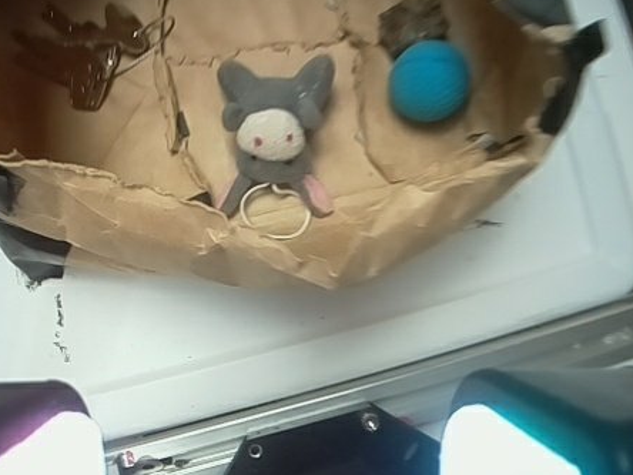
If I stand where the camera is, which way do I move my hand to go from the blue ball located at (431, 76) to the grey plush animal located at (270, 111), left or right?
left
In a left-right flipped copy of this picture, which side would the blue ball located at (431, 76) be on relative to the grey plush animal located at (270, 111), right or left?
left
